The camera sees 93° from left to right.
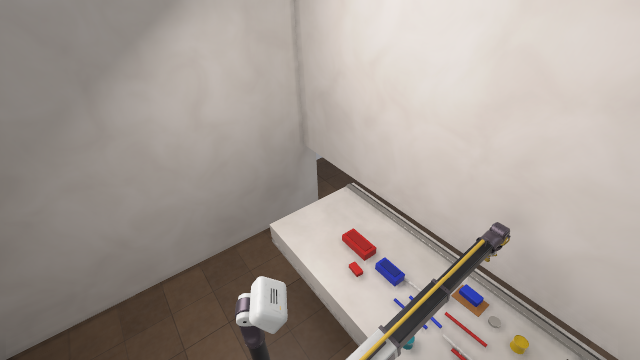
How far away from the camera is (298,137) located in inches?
119.09

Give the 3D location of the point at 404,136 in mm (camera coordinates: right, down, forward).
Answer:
(541, -278, 1957)

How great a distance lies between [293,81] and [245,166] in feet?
2.879

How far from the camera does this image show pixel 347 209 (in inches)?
90.31

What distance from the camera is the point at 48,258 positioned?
2.170m

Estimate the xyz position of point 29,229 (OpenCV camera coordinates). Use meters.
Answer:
(-1.918, 0.327, 2.019)

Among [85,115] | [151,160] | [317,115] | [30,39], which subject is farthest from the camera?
[317,115]

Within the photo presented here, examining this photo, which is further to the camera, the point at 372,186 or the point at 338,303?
the point at 372,186

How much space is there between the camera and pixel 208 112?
237.2 cm

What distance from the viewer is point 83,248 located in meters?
2.283

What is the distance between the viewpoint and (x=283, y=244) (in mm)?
2097

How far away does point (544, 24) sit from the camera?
3.813 ft

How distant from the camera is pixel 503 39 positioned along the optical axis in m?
1.294

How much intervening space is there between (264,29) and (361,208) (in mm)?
1549

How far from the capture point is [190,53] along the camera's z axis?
6.913ft

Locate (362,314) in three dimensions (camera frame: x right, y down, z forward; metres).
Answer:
(0.225, 0.712, 1.619)

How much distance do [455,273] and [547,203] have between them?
0.588 metres

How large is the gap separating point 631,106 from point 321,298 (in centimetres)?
164.7

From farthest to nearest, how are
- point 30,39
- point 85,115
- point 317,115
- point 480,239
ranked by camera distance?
point 317,115 > point 85,115 > point 30,39 > point 480,239

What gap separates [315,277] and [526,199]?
3.877ft

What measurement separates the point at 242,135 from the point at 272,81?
52.5 cm

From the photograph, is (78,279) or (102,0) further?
(78,279)

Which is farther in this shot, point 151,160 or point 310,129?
point 310,129
